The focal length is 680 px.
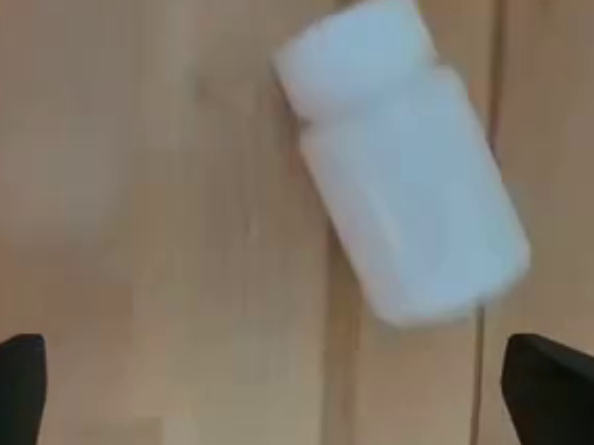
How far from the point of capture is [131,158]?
0.584ft

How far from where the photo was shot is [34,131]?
17.3cm

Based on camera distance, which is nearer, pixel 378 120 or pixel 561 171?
pixel 378 120

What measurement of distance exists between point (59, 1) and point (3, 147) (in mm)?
40

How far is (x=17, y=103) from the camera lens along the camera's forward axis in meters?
0.172

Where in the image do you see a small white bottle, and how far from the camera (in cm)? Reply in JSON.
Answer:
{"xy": [406, 158], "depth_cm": 15.9}

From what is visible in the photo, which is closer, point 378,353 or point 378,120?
point 378,120

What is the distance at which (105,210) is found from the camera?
0.177 metres

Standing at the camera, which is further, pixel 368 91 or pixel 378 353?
pixel 378 353

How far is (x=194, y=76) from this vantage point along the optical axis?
0.180 meters

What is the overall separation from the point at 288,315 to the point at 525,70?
0.310 feet

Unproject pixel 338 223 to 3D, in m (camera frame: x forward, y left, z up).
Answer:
(0.170, -0.010, 0.000)

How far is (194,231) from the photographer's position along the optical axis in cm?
18.2

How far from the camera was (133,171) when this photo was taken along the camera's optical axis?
0.584 ft

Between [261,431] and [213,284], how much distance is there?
4.4 centimetres

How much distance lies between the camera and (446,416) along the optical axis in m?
0.198

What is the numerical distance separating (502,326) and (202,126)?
102 millimetres

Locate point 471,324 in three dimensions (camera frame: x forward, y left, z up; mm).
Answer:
(198, -49, -29)
